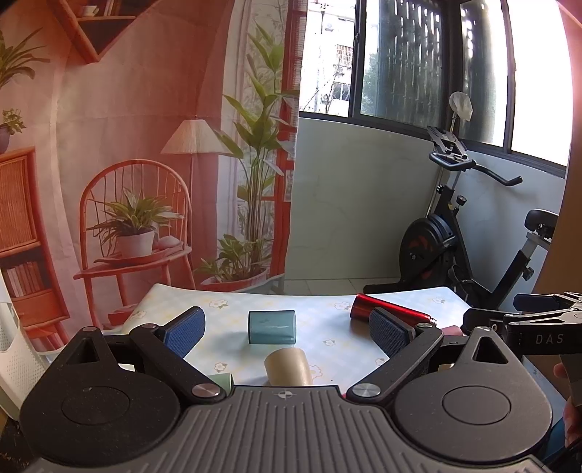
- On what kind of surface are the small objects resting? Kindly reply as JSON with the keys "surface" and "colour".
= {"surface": "table", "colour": "white"}
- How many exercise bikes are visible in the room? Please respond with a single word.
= One
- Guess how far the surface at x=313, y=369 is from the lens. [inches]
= 18.3
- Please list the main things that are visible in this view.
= Exercise bike, printed backdrop, table, small objects, gripper, windows
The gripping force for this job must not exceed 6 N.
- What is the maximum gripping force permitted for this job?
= 6 N
